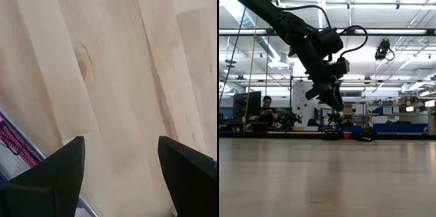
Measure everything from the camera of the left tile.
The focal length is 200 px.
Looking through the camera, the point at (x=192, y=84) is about 0.265 m away.
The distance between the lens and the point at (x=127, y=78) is 0.240 m.
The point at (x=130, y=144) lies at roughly 0.247 m from the camera.
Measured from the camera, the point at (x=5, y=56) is 0.202 m away.
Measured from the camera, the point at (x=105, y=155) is 0.239 m away.
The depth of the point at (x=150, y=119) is 0.252 m.
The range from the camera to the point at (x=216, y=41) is 0.271 m.
